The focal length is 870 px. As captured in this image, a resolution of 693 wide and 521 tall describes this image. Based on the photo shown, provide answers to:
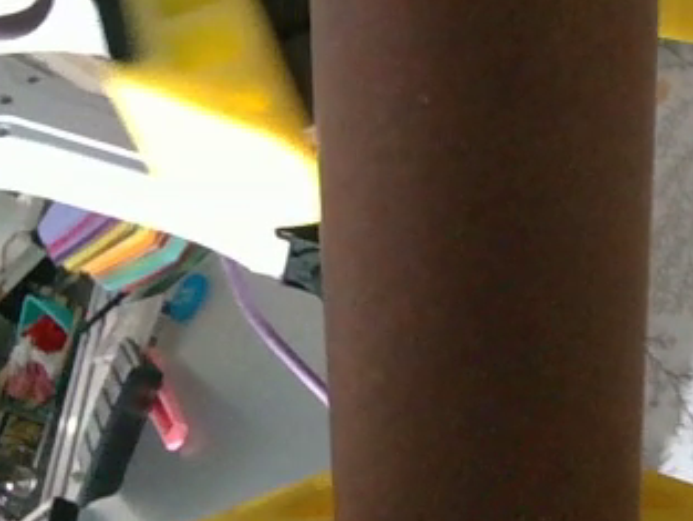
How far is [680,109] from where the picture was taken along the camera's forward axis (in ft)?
1.626

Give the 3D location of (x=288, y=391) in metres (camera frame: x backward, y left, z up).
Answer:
(-0.677, 0.041, -0.097)

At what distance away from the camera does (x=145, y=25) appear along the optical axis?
14.4 centimetres

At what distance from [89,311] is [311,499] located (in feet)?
3.330

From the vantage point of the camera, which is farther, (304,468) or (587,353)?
(304,468)

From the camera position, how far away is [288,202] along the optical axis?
0.446ft

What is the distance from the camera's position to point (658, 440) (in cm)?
40.9

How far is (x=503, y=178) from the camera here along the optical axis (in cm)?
4.4

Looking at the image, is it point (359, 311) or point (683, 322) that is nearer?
point (359, 311)

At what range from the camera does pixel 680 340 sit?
42.5cm

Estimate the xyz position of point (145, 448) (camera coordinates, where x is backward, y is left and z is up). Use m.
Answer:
(-0.812, 0.173, -0.163)

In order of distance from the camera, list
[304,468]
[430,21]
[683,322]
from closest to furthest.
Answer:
[430,21]
[683,322]
[304,468]

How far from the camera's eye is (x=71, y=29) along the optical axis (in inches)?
13.24

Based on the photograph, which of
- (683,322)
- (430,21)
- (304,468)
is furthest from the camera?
(304,468)

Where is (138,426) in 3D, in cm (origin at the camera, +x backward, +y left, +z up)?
(-80.6, 17.8, -14.3)

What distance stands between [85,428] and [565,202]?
85.9 centimetres

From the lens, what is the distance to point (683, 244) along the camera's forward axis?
1.475 ft

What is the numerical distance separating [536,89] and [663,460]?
1.309 ft

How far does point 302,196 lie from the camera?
13.3 centimetres

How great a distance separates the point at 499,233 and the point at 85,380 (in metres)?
0.929

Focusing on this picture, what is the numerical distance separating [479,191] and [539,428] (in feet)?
0.045
